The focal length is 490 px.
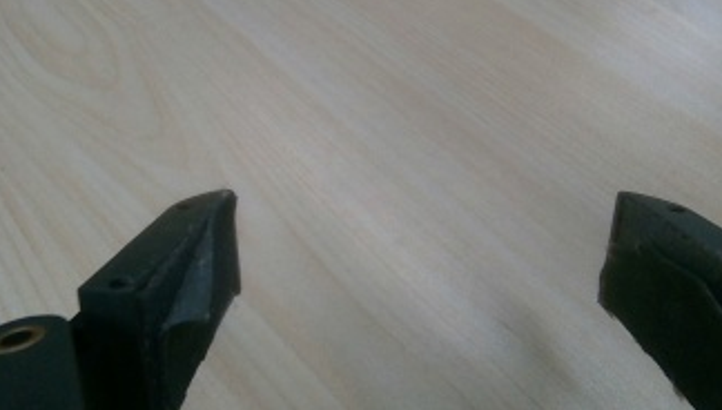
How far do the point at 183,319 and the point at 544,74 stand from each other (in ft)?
0.47

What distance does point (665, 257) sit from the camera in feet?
0.26

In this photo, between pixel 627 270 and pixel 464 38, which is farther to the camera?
pixel 464 38

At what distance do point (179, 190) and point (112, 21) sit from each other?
8.5cm

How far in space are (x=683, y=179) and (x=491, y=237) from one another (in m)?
0.06

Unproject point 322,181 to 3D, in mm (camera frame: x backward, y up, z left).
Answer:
(-150, 7, 12)

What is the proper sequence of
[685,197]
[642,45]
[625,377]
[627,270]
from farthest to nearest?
[642,45] → [685,197] → [625,377] → [627,270]

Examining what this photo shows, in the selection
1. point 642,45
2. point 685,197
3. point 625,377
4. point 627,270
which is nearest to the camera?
point 627,270

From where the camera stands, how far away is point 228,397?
12.4 cm

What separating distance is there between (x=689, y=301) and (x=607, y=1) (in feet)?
0.49

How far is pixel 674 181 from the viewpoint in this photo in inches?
5.70

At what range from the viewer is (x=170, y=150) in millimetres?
158

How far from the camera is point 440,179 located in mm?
149

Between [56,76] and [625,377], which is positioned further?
[56,76]

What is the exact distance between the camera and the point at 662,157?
0.15m

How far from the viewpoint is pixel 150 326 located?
6.5cm

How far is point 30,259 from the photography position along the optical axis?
0.14 metres

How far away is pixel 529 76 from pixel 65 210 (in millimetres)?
157

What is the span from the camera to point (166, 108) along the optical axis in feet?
0.54

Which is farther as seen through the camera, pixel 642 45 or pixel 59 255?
pixel 642 45

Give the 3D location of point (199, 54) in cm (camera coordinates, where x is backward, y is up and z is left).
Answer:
(-17.6, 5.5, 5.9)

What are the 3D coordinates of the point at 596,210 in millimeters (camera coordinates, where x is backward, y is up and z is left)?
(-142, -2, -70)

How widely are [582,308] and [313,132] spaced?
9.6 centimetres
